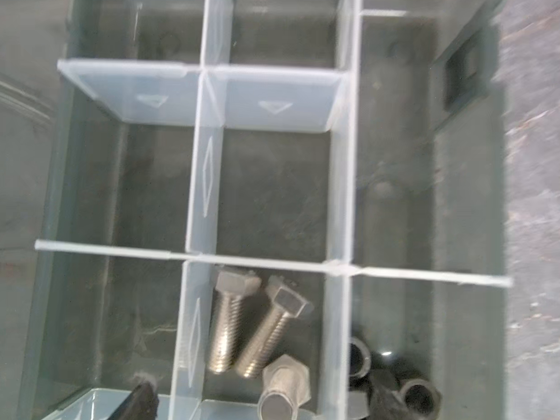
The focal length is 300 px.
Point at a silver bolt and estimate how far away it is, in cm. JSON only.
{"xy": [291, 304], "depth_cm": 15.3}
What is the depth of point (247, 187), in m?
0.176
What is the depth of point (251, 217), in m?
0.174
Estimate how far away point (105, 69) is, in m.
0.130
